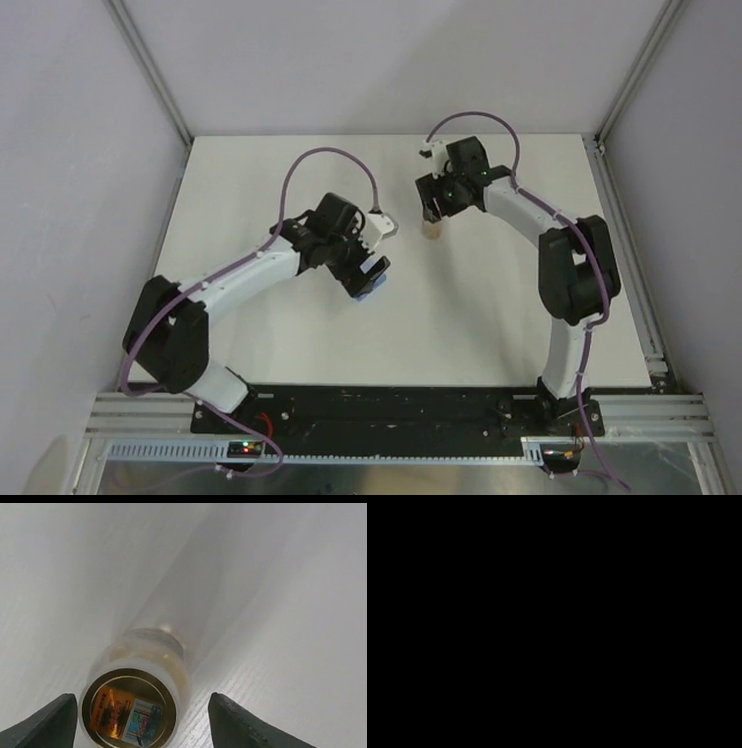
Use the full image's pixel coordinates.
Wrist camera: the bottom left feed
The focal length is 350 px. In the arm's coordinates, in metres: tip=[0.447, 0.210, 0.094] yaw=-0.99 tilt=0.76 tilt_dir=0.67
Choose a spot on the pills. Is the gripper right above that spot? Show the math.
Pills: at (112, 711)
Going straight down, the gripper lands at: (141, 701)
Gap right in the picture: about -0.009 m
Gap up in the picture: about 0.000 m
Picture right, in the arm's axes = (cos(yaw), sin(yaw)) = (cos(-0.99), sin(-0.99)) = (0.549, -0.836)
Picture up, in the arm's axes = (-sin(yaw), cos(yaw)) = (0.836, 0.549)
Move = gap right * picture right + gap up * picture up = -0.009 * (0.549, -0.836) + 0.000 * (0.836, 0.549) = (-0.005, 0.008) m
Goal = tip + move = (0.447, 0.210) + (-0.005, 0.008) = (0.442, 0.218) m
Distance to move = sqrt((-0.005)^2 + 0.008^2) = 0.009 m
Lined up (within 0.02 m)? 0.009 < 0.02, so yes
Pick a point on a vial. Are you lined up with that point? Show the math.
Vial: at (139, 669)
Going straight down, the gripper lands at: (141, 701)
Gap right in the picture: about 0.001 m
Gap up in the picture: about 0.016 m
Picture right, in the arm's axes = (cos(yaw), sin(yaw)) = (cos(-0.99), sin(-0.99)) = (0.549, -0.836)
Picture up, in the arm's axes = (-sin(yaw), cos(yaw)) = (0.836, 0.549)
Move = gap right * picture right + gap up * picture up = 0.001 * (0.549, -0.836) + 0.016 * (0.836, 0.549) = (0.014, 0.008) m
Goal = tip + move = (0.447, 0.210) + (0.014, 0.008) = (0.461, 0.218) m
Distance to move = sqrt(0.014^2 + 0.008^2) = 0.016 m
Lined up (within 0.02 m)? 0.016 < 0.02, so yes
